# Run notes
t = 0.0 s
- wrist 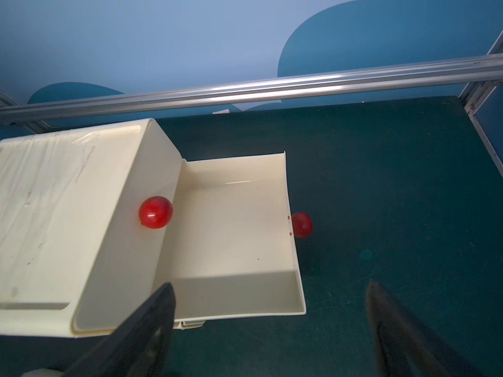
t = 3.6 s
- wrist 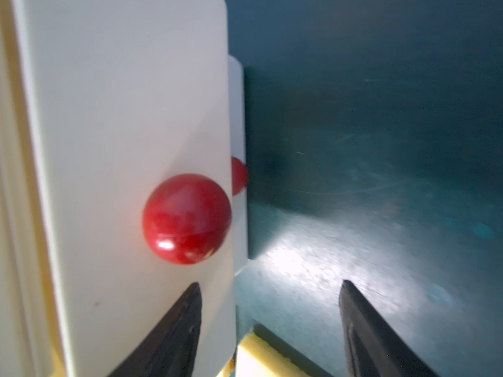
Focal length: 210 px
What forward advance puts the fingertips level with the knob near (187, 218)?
about 1.2 centimeters
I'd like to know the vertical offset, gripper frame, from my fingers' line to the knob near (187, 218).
3.2 centimeters up
